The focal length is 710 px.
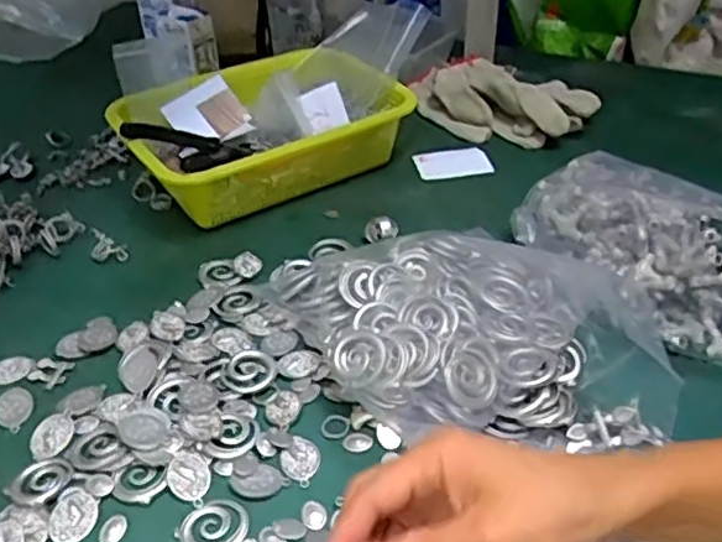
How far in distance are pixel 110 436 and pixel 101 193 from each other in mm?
337

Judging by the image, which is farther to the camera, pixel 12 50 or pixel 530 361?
pixel 12 50

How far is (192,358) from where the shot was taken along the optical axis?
1.719 ft

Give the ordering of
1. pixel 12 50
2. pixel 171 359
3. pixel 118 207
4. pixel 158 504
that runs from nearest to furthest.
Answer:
pixel 158 504 → pixel 171 359 → pixel 118 207 → pixel 12 50

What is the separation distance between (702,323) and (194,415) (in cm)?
36.3

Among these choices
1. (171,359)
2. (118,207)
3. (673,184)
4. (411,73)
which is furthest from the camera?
(411,73)

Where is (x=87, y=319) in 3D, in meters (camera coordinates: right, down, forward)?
(-0.220, 0.040, 0.576)

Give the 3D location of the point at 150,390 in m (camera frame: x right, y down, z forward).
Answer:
(-0.148, 0.084, 0.502)

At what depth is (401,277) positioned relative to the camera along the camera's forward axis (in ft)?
1.722

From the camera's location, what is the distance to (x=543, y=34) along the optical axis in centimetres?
182.8

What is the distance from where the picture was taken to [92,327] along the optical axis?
56.1 centimetres

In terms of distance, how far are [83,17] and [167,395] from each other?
29.22 inches

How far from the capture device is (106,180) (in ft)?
2.458

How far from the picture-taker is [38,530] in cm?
41.5

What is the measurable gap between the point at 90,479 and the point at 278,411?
12.4 cm

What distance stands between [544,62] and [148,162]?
1.781 feet

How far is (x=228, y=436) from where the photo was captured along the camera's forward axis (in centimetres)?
46.6

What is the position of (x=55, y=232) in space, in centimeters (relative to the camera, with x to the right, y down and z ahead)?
(-27.8, -3.5, 65.5)

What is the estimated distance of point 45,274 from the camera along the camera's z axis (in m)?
0.628

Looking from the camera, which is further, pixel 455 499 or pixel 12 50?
pixel 12 50

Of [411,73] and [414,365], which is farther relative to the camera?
[411,73]

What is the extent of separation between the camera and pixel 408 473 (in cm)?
29.8

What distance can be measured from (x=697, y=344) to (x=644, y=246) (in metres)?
0.085
